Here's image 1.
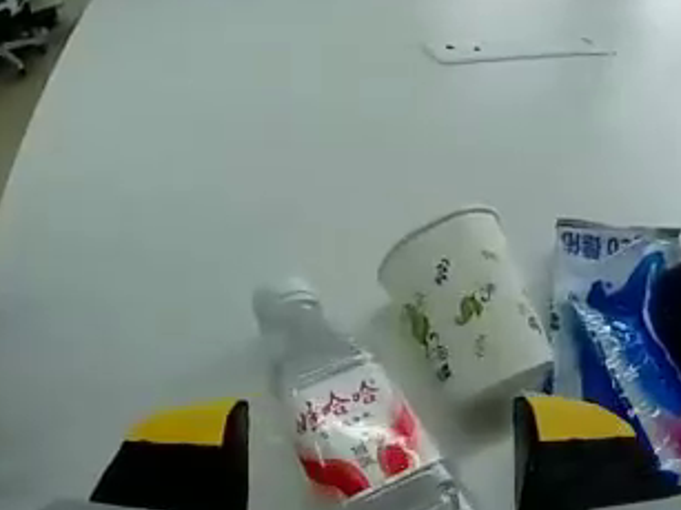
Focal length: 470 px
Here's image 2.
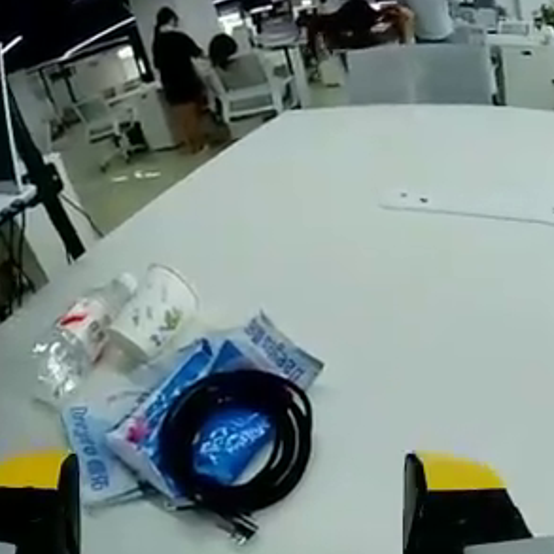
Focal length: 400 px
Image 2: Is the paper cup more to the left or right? Left.
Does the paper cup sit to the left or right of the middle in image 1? Right.
